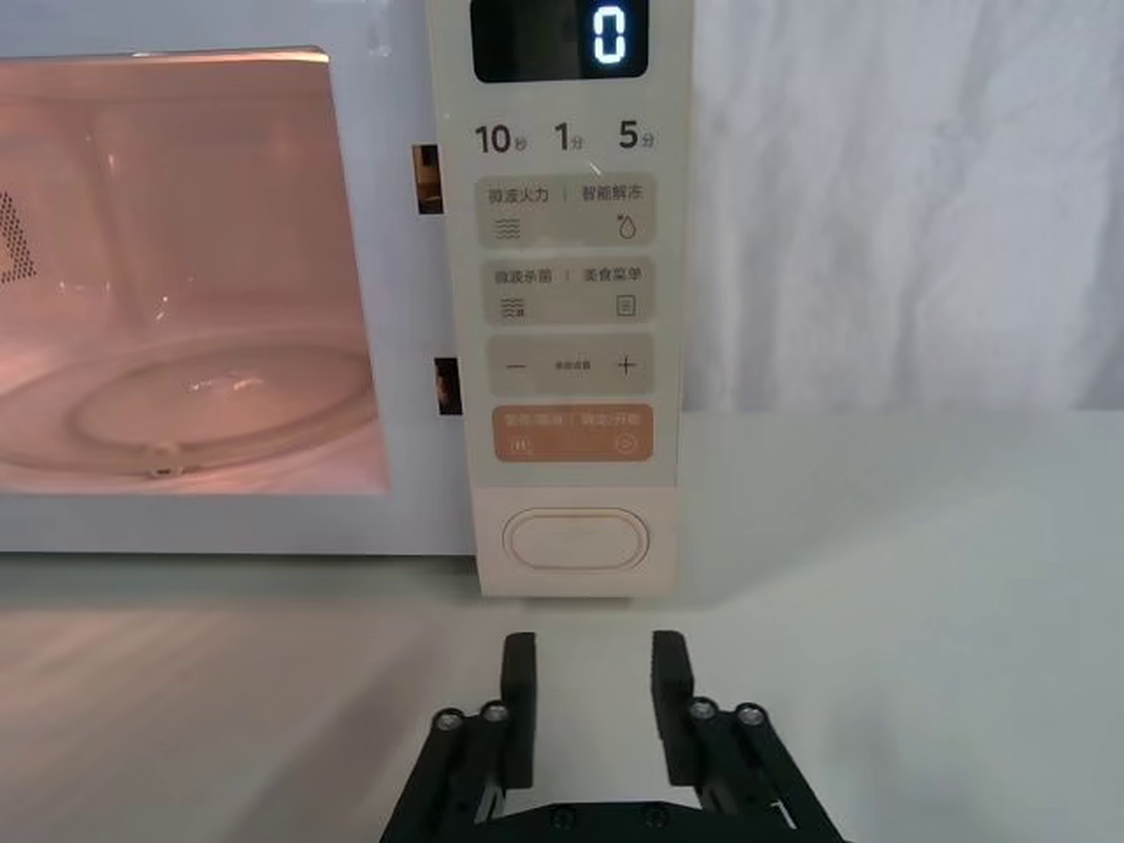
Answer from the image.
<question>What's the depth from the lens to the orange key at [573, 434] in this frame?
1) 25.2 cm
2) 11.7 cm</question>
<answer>1)</answer>
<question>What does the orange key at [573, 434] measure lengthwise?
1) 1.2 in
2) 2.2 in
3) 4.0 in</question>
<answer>2)</answer>
